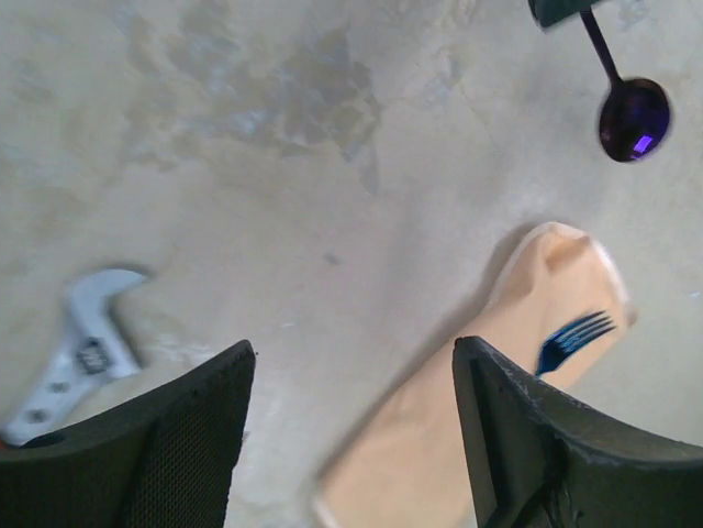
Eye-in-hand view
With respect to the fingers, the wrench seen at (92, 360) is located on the left.
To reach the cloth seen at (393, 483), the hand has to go right.
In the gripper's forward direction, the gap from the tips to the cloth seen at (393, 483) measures 2 centimetres.
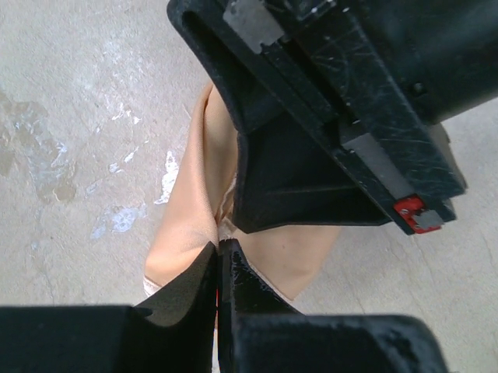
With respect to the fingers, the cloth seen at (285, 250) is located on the right.
